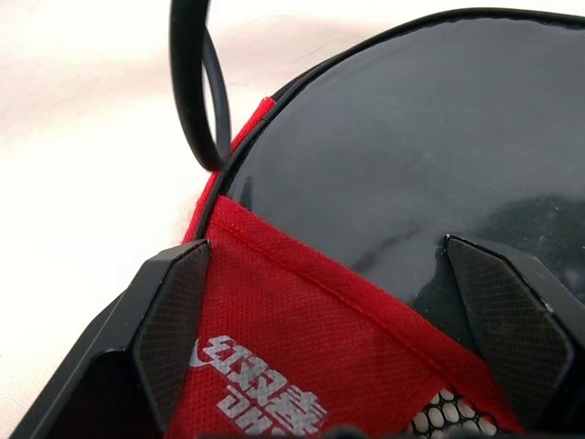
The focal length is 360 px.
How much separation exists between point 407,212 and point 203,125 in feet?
0.20

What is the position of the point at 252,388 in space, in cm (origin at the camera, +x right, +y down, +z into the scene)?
(-0.8, 3.9, 8.2)

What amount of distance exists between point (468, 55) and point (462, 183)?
0.180 feet

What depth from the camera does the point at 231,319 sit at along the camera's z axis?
9.1 cm

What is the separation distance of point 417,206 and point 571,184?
0.155 ft

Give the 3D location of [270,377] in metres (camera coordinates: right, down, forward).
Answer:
(-0.004, 0.036, 0.083)

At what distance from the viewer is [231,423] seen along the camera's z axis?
7.7cm

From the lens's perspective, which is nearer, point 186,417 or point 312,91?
point 186,417

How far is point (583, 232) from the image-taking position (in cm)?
10.0

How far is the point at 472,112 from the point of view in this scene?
0.390 feet

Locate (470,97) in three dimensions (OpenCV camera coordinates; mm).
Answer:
(62, -42, 122)

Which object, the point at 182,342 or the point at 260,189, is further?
the point at 260,189

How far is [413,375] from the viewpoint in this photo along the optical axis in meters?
0.08

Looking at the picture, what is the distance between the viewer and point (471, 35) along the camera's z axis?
134 millimetres

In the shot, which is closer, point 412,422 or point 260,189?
point 412,422

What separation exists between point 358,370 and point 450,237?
0.04 m

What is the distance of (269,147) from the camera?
0.394 feet

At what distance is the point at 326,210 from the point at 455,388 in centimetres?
5.6

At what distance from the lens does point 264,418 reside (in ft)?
0.26

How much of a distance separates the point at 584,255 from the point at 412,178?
5.0 cm

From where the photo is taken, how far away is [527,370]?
0.220ft
